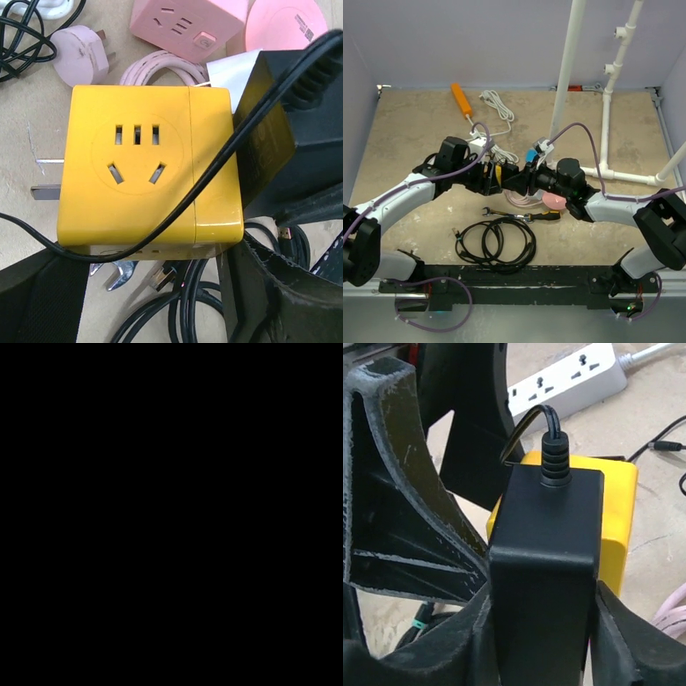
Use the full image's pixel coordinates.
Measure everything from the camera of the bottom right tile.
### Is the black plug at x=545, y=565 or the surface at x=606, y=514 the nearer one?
The black plug at x=545, y=565.

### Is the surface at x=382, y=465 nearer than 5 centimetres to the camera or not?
Nope.

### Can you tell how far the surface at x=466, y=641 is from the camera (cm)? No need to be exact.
Roughly 8 centimetres.

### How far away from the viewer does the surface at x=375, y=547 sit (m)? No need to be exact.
Roughly 0.16 metres.

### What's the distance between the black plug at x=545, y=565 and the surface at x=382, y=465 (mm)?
Roughly 71 millimetres.

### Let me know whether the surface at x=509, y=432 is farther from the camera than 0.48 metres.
Nope.

